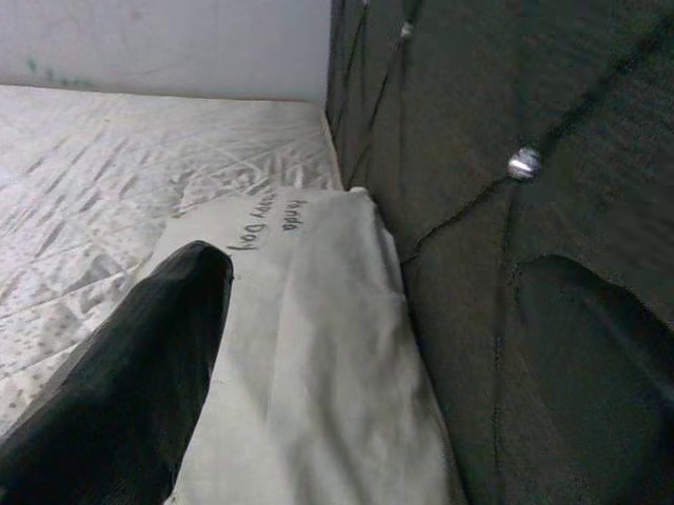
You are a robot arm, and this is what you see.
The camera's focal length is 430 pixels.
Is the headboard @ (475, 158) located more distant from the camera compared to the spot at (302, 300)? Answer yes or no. No.
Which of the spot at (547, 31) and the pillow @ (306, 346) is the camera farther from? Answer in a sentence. I think the pillow @ (306, 346).
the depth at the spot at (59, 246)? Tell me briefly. About 67.9 cm from the camera.
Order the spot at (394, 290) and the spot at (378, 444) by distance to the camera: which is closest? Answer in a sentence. The spot at (378, 444) sits closer.
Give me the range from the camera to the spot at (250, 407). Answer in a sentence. I'd estimate 29.1 cm.
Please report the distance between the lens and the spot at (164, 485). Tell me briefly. 7.0 cm, roughly.
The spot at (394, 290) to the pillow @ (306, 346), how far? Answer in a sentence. The distance is about 13.8 cm.
